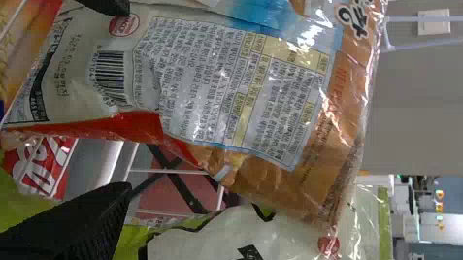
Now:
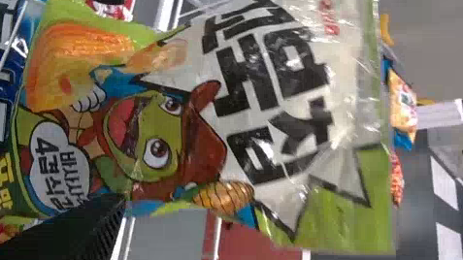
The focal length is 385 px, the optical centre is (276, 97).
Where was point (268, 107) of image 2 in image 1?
out of view
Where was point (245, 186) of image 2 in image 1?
out of view
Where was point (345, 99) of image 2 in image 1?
out of view
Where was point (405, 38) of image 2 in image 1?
hidden
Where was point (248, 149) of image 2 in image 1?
out of view
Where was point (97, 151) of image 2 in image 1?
out of view
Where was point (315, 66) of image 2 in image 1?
out of view
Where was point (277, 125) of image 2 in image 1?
out of view
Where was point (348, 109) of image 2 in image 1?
out of view
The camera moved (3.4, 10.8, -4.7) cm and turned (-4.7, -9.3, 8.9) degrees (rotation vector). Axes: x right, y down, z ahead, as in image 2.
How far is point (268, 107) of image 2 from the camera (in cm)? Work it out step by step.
In image 1: out of view, so can't triangulate
Depth ≈ 17.8 cm
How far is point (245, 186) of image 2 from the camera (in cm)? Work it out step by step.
In image 1: out of view, so can't triangulate
Depth ≈ 17.4 cm
